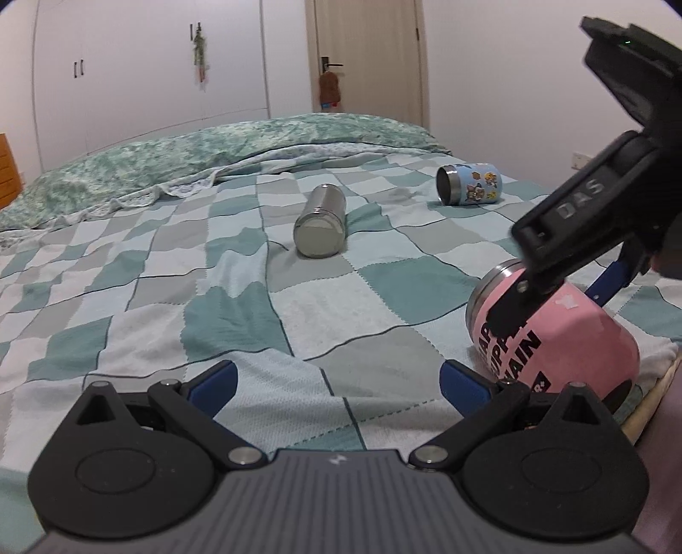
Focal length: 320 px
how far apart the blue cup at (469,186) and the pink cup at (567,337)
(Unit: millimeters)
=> About 452 mm.
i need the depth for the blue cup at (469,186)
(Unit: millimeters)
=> About 518 mm.
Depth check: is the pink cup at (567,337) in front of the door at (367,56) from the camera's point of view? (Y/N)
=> Y.
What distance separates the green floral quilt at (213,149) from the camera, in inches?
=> About 33.7 in.
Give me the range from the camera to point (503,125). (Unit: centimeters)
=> About 159.6 cm.
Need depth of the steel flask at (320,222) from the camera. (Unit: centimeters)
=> About 38.0 cm.
